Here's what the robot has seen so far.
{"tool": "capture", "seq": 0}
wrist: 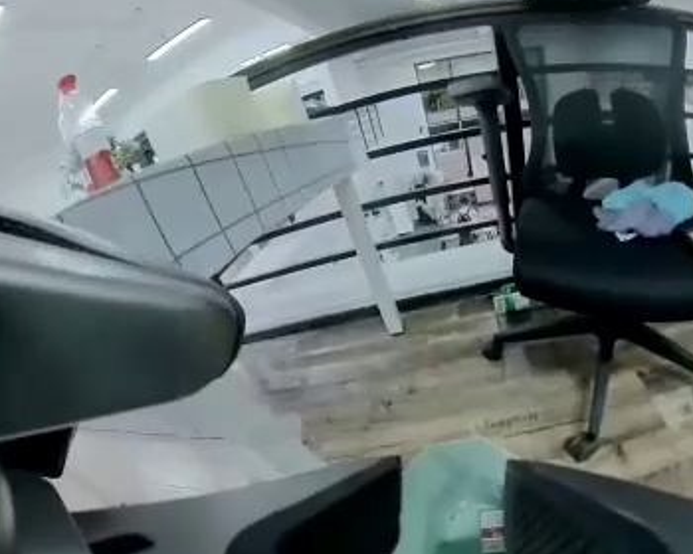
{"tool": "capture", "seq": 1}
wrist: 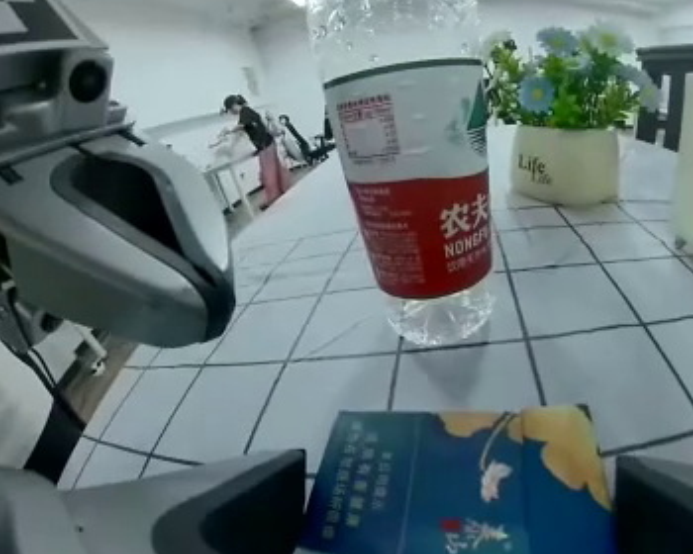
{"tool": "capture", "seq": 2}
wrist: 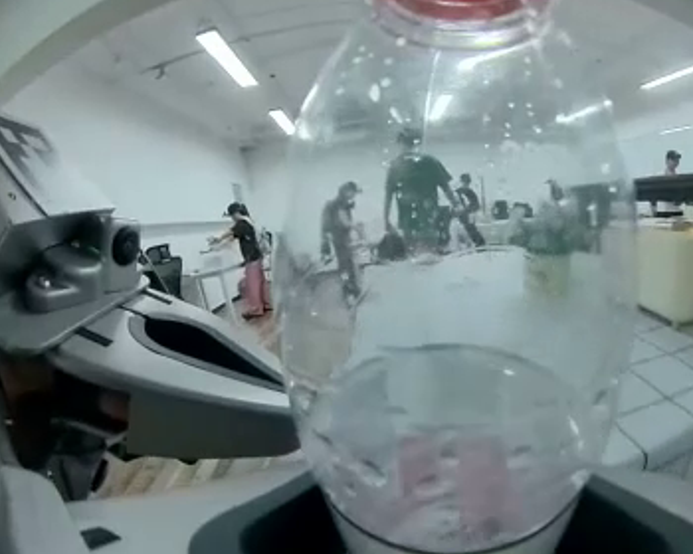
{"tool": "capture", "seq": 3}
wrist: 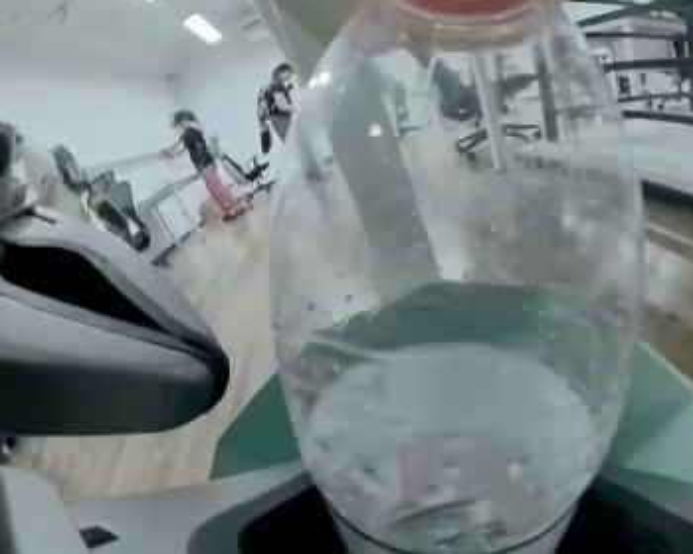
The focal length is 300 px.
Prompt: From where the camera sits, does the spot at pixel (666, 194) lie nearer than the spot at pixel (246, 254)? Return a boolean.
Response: true

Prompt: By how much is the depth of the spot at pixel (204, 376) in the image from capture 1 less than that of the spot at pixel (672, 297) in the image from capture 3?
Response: 10.9 cm

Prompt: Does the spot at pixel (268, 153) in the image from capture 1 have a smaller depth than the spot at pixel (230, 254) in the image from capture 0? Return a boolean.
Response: false

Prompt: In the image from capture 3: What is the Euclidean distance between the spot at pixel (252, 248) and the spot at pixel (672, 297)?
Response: 197.6 cm

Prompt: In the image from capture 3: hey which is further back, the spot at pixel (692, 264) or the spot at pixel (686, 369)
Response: the spot at pixel (692, 264)

